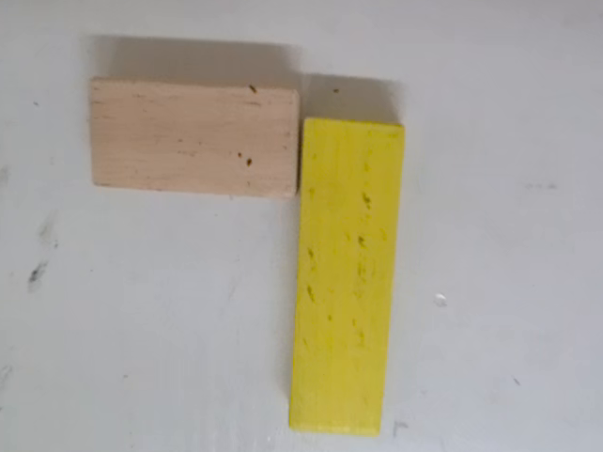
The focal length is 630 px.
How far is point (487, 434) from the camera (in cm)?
20.8
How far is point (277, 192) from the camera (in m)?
0.18
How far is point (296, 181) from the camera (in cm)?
18.4
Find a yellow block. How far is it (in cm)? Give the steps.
Pixel: (346, 274)
Edge pixels: (330, 432), (354, 120)
Apparent size = sqrt((354 - 330)^2 + (432 - 120)^2) = 313 px
Actual size: about 8.8 cm
Distance from the camera = focal length * actual size / apparent size = 630 * 8.8 / 313 = 17.7 cm
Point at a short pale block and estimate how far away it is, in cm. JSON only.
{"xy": [193, 137], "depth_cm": 17.7}
